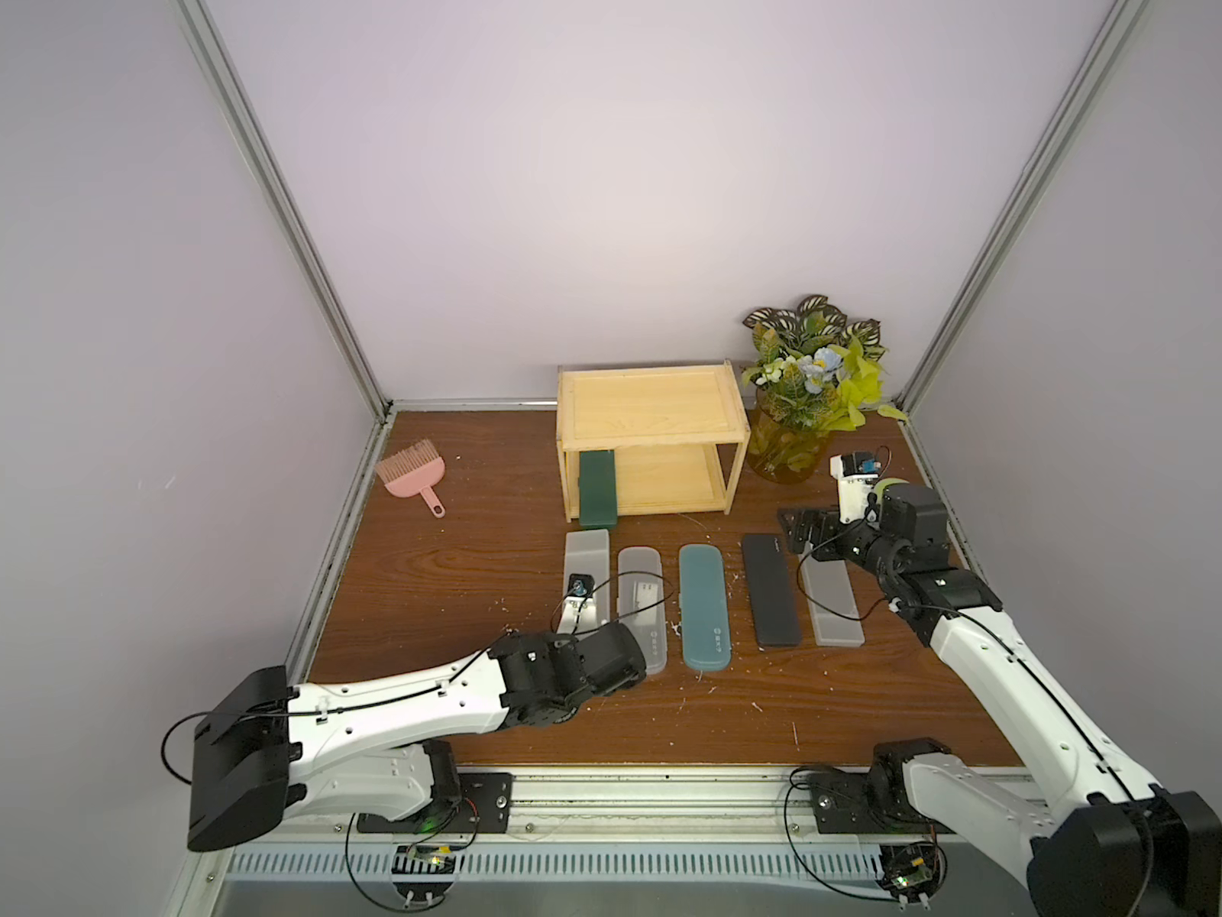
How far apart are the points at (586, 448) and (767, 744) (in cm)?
51.2
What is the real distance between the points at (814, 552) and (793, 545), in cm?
2.8
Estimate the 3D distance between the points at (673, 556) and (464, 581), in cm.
36.9
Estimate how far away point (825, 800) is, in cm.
74.3
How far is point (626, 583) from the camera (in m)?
0.95
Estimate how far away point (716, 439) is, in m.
0.89
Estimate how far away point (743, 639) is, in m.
0.89
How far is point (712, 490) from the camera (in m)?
1.06
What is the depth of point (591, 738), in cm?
80.8
